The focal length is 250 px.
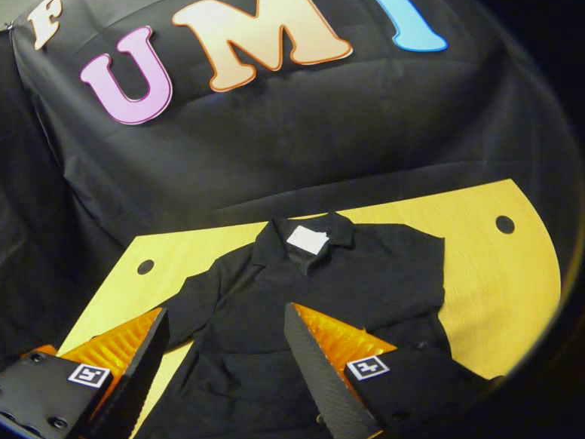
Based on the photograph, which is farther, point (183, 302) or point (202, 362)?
point (183, 302)

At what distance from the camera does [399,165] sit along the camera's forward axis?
0.656 m

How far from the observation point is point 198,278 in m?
0.470

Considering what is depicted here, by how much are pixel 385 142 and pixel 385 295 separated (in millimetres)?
454

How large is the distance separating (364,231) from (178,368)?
43.5cm

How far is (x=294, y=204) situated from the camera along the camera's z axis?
0.762 meters

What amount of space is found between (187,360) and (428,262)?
1.421 feet

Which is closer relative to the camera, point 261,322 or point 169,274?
point 261,322

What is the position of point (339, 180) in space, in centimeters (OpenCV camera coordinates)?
(13.9, -12.4, 70.1)

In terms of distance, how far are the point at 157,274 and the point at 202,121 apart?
46.9 cm

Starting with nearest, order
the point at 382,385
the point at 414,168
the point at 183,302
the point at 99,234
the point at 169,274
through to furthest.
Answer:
the point at 382,385, the point at 183,302, the point at 169,274, the point at 414,168, the point at 99,234

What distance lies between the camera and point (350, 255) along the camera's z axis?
43.8 cm

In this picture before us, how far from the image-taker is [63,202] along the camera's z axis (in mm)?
652

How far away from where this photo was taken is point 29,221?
0.495 metres

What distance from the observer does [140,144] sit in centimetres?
62.2

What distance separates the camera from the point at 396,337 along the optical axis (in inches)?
11.55

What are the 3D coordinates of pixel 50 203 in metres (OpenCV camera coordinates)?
(-0.870, -0.082, 0.590)

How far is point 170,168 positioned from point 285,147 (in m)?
0.358

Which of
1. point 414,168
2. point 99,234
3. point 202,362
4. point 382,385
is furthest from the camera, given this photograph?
point 99,234

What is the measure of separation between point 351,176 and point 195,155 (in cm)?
45.0

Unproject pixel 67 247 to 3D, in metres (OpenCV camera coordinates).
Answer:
(-0.843, 0.119, 0.655)

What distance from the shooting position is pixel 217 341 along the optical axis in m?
0.348

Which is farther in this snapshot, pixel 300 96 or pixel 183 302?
pixel 300 96
